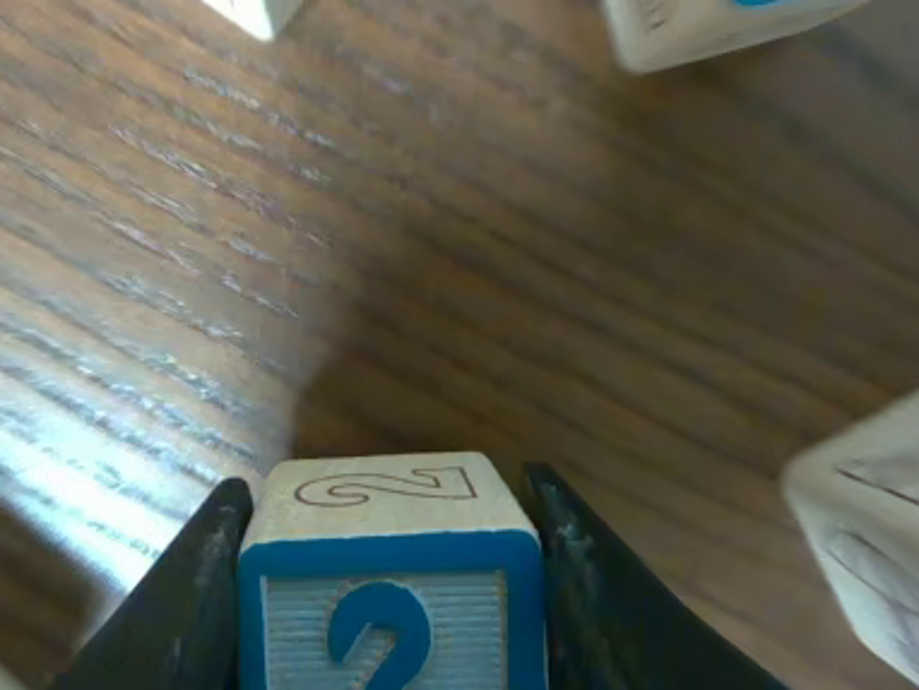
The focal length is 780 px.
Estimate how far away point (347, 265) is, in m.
0.11
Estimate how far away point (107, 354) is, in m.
0.11
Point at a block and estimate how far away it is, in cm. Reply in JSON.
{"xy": [388, 573], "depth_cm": 7.6}
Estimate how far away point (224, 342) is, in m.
0.11
